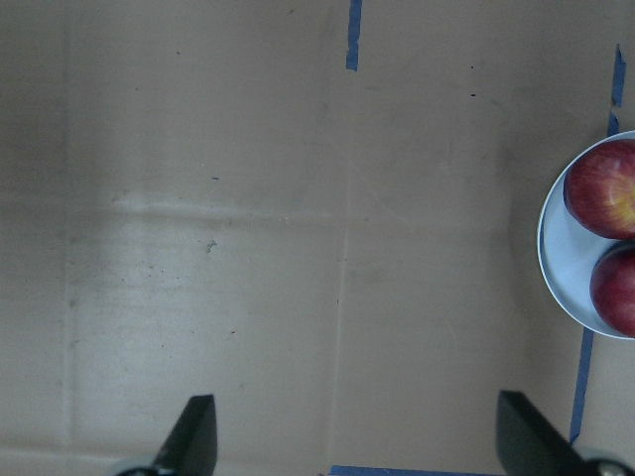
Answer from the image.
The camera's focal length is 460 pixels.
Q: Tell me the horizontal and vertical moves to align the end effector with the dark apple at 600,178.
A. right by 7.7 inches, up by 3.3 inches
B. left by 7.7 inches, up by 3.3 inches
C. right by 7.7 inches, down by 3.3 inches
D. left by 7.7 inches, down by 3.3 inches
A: A
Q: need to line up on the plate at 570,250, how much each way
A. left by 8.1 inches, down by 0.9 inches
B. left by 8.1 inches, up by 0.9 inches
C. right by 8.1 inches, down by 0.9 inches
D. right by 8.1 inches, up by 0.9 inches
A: D
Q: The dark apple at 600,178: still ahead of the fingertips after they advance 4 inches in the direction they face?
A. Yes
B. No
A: A
